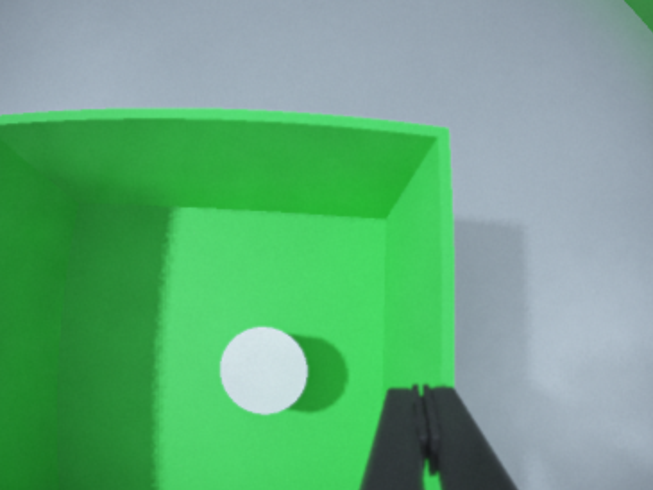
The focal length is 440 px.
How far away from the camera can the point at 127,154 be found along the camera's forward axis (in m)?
0.133

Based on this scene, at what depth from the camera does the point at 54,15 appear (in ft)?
0.696

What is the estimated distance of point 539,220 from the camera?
197mm

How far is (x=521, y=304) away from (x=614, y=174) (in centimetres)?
10.2

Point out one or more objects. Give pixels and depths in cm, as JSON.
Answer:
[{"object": "bin", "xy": [131, 338], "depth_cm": 16.9}, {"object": "cap", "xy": [263, 371], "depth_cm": 14.7}]

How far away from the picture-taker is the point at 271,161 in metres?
0.138

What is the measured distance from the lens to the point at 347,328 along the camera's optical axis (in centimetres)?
17.6

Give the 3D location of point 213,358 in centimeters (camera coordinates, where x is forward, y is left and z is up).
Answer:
(16.9, 4.6, -4.5)

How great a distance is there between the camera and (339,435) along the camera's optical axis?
16.5 centimetres

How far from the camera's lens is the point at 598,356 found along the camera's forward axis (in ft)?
0.595

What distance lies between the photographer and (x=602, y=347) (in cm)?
18.3

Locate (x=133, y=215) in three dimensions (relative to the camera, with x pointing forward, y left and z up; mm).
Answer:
(182, 85, 13)
